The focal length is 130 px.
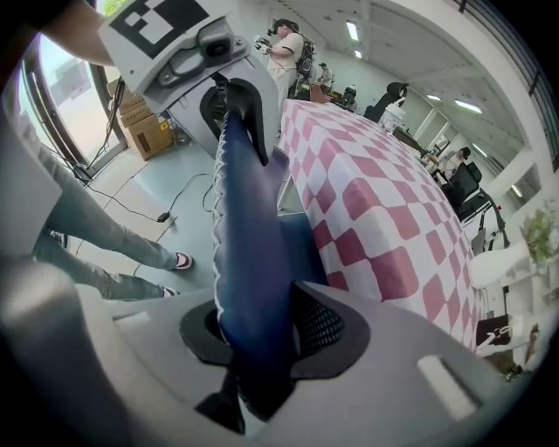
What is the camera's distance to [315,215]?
38.0cm

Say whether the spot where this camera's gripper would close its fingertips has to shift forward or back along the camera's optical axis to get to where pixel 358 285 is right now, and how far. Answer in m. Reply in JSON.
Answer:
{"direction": "forward", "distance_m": 0.111}

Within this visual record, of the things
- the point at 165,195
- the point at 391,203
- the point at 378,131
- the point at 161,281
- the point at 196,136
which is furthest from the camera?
the point at 165,195

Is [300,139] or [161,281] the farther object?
[161,281]

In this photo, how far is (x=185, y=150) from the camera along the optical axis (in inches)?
51.61

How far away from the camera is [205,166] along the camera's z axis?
1200 mm

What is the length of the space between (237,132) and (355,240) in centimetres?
25.1

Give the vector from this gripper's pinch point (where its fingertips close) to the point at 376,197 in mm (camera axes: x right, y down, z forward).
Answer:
(179, -90, 90)

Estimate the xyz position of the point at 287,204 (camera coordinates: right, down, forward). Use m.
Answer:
(0.080, -0.116, 1.078)

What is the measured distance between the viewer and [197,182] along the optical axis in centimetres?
107.4

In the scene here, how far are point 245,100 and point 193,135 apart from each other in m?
0.06

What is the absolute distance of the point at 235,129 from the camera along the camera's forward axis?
111 mm

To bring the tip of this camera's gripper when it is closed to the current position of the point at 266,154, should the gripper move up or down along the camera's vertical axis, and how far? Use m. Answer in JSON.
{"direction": "up", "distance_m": 0.122}

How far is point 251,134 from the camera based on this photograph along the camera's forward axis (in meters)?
0.13

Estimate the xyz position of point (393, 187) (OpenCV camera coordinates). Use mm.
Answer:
(247, -67, 225)

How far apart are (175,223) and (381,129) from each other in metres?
1.43

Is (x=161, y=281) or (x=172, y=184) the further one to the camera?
(x=172, y=184)

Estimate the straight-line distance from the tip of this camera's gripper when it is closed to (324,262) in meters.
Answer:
0.29

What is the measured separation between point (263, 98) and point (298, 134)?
367 mm

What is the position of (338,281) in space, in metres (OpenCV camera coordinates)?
(0.147, 0.153, 0.286)

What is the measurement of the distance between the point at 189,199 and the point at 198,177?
0.26 meters

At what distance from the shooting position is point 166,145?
50.28 inches

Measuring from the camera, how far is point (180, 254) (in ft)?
2.31

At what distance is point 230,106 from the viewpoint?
12.1cm

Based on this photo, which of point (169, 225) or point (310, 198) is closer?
point (310, 198)

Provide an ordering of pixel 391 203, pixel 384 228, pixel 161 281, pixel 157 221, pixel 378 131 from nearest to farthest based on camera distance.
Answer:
pixel 384 228 < pixel 391 203 < pixel 378 131 < pixel 161 281 < pixel 157 221

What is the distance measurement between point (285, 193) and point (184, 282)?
2.888ft
